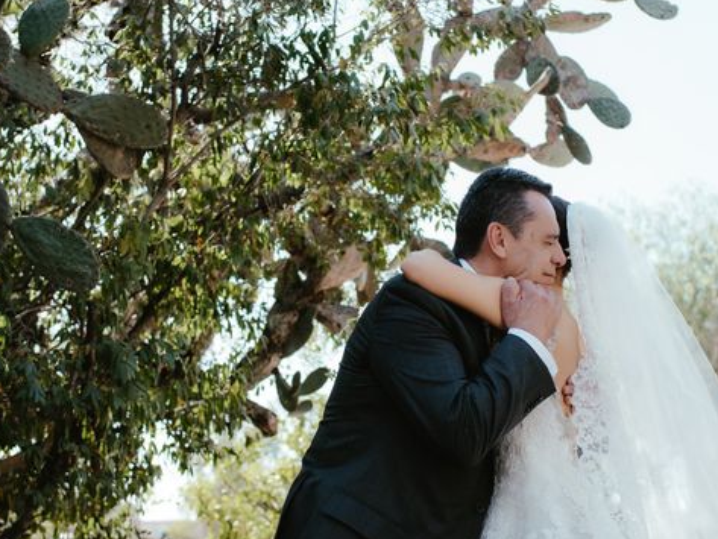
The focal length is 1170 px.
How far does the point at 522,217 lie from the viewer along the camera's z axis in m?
2.55

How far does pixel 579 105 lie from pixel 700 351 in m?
6.12

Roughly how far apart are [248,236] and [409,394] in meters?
4.22

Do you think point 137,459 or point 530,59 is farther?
point 530,59

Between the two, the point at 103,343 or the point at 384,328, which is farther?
the point at 103,343

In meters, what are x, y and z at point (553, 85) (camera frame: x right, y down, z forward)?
(1.39, -1.31, 8.43)

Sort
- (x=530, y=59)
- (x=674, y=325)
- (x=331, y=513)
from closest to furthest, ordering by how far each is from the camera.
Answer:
1. (x=331, y=513)
2. (x=674, y=325)
3. (x=530, y=59)

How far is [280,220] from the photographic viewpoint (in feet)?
21.8

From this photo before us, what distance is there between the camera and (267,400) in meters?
11.3

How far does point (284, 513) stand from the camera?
94.2 inches

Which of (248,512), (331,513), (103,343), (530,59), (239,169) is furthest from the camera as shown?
(248,512)

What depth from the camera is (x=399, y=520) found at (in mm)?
2245

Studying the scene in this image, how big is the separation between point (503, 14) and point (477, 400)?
15.4 ft

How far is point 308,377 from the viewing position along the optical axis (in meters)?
7.99

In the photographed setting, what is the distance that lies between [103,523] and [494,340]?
4547 mm

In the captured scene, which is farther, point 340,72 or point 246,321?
point 246,321

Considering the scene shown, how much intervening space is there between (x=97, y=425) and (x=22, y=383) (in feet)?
1.72

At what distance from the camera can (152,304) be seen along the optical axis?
6.38m

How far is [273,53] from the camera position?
5.87 m

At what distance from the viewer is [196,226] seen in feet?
21.0

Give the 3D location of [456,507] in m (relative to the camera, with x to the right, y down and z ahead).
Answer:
(0.19, 0.47, 2.31)

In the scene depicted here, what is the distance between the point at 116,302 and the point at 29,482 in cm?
100

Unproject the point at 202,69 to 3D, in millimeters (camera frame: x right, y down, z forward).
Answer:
(-808, -1034, 6075)
